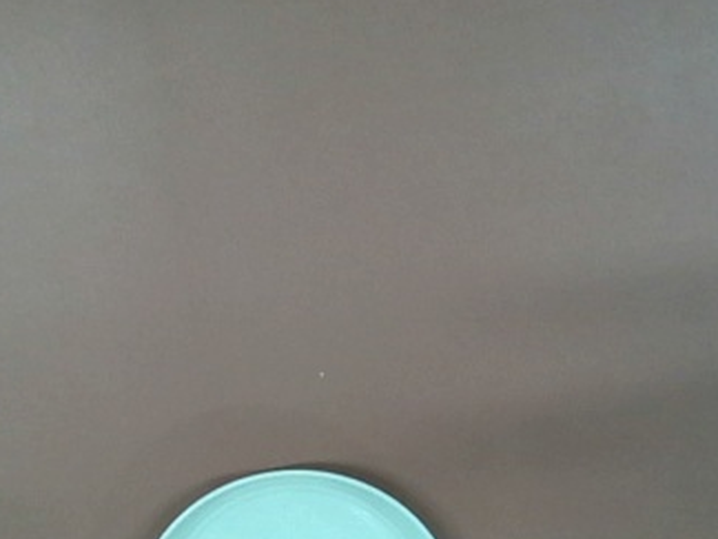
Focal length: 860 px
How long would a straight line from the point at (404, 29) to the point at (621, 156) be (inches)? Approx. 5.7 inches
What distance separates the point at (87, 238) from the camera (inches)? Approx. 19.7 inches
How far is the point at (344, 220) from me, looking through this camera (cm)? Approx. 50.8 centimeters
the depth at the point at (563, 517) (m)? Approx. 0.534 meters
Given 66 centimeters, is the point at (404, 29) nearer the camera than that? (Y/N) Y
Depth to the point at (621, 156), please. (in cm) Approx. 51.4 centimeters
